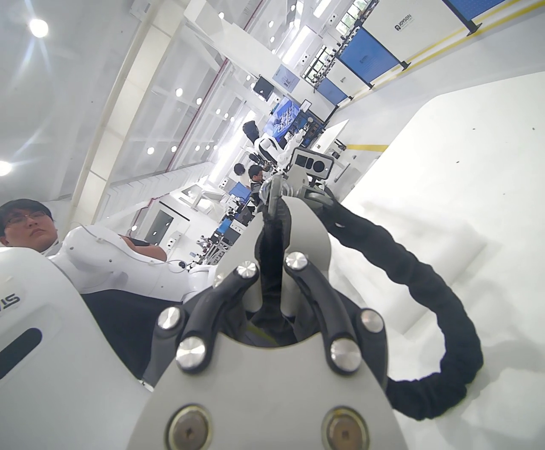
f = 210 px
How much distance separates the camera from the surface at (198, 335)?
The surface at (198, 335) sits about 0.06 m away.
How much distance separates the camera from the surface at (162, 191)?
The surface at (162, 191) sits about 5.68 m away.
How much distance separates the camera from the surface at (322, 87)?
The surface at (322, 87) sits about 5.23 m away.
